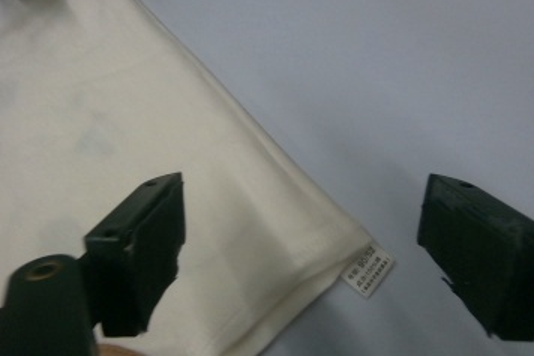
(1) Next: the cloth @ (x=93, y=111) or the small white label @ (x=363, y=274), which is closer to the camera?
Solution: small white label
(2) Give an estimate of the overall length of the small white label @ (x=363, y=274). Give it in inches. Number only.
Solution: 0.7
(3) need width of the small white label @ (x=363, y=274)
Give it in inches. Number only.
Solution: 0.4
